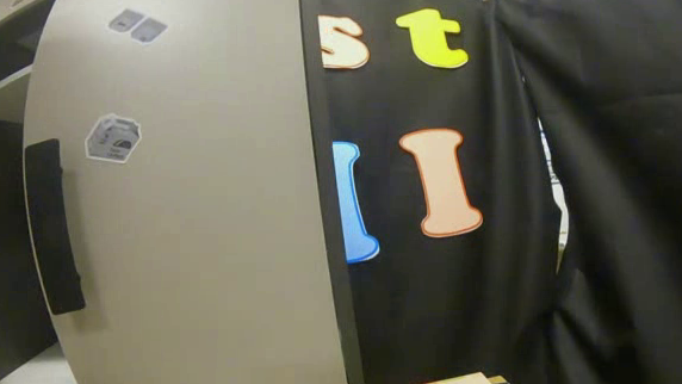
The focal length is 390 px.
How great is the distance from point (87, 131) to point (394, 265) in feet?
2.373

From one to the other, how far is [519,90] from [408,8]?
1.444ft

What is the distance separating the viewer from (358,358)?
311 mm

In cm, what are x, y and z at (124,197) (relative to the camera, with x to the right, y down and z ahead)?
(-16.8, -0.6, 26.2)

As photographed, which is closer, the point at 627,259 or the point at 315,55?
the point at 315,55

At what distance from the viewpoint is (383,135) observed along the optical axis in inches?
36.08

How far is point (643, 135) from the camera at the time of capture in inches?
23.33

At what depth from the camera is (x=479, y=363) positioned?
2.755ft

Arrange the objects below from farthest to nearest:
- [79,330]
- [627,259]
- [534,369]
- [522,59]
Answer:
[522,59] > [534,369] > [627,259] > [79,330]

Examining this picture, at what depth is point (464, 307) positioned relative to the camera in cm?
87.0

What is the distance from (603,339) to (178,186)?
3.032ft

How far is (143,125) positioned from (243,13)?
138mm

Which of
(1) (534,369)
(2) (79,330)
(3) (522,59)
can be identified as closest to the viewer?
(2) (79,330)

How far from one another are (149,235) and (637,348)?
35.04 inches

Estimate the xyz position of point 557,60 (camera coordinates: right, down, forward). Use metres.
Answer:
(0.550, -0.448, 0.848)

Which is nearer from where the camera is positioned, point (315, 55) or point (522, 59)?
point (315, 55)

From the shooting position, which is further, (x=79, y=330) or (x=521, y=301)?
(x=521, y=301)

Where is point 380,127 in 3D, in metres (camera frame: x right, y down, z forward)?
(0.094, -0.185, 0.921)

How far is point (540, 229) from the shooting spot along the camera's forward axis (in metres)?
0.918

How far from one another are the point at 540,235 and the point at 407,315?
0.447 m

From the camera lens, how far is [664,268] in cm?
53.3

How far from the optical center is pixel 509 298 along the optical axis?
882 millimetres

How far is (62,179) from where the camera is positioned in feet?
0.799
